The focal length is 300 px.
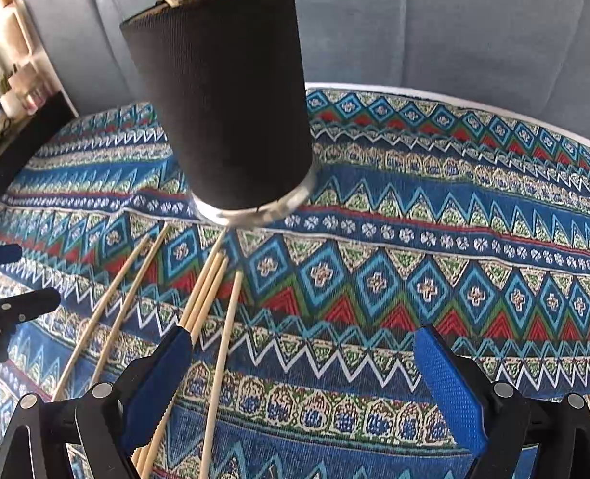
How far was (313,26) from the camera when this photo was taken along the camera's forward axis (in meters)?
0.275

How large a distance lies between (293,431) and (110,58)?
0.531m

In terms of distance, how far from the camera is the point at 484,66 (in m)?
0.253

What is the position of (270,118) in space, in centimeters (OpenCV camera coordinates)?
(-1.5, -7.5, 17.4)

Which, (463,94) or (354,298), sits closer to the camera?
(354,298)

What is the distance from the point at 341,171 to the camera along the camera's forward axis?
0.830ft

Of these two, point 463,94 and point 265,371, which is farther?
point 463,94

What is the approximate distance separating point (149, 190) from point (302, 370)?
0.719 ft

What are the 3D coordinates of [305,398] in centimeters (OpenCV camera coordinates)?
(0.6, 9.3, 15.6)

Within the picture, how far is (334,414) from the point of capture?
0.489ft

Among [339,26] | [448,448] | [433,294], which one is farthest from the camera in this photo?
[339,26]

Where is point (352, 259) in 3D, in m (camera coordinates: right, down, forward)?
(0.040, 0.014, 0.206)

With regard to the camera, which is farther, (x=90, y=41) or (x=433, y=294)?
(x=90, y=41)

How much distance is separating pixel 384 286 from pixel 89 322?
231 millimetres

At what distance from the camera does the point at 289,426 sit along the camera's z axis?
0.147 metres

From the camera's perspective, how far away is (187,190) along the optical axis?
0.862 ft

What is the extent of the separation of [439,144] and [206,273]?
0.826 ft

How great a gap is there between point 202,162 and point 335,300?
5.10 inches

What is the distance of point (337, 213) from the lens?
227 mm

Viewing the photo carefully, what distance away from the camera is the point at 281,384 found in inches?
6.39

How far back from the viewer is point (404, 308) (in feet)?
0.596

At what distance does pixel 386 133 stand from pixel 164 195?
23.1 cm

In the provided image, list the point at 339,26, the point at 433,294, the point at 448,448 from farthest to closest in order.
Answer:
the point at 339,26
the point at 433,294
the point at 448,448
